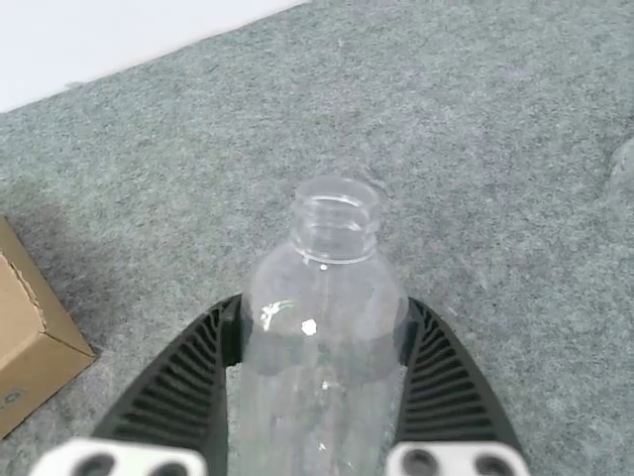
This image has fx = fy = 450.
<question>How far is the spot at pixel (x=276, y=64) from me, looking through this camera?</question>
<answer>0.360 m</answer>
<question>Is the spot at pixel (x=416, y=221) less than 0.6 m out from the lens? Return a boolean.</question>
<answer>True</answer>
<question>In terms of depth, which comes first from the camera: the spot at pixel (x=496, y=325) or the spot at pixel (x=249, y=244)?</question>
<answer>The spot at pixel (x=496, y=325)</answer>
